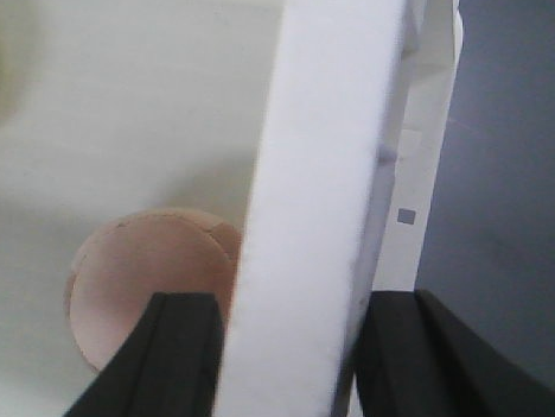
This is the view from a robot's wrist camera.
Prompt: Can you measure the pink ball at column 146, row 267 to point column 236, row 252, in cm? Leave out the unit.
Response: 3.5

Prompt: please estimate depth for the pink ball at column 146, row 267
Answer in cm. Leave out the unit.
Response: 22.5

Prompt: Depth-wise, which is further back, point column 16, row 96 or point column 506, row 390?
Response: point column 16, row 96

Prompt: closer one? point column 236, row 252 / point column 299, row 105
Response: point column 299, row 105

